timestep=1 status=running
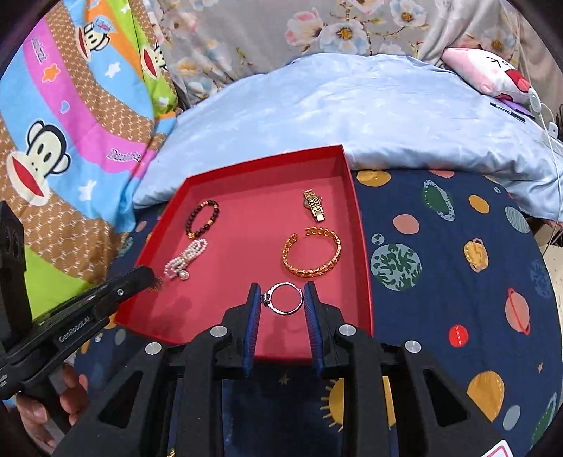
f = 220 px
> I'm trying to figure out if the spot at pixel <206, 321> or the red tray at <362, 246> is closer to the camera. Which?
red tray at <362, 246>
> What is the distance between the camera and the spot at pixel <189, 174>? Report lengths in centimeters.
33.9
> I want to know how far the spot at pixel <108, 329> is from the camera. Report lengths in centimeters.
21.9
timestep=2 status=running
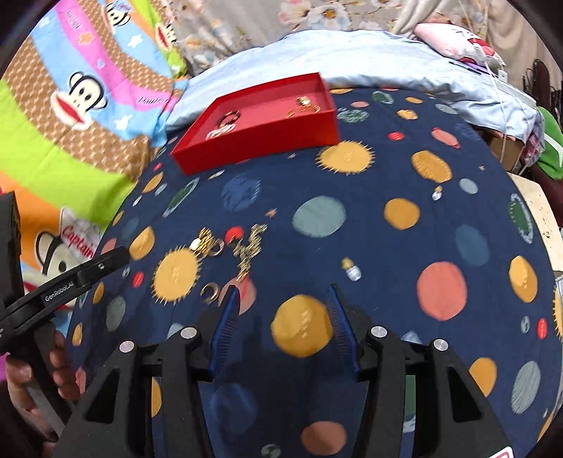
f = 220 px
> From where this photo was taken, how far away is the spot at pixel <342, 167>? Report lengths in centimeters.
23.4
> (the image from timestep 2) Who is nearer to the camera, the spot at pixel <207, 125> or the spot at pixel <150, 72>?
spot at pixel <207, 125>
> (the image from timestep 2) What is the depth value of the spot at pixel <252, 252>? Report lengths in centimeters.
20.2
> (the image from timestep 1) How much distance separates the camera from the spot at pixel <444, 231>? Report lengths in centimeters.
18.6
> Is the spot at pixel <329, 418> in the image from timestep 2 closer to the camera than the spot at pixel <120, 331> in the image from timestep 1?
yes
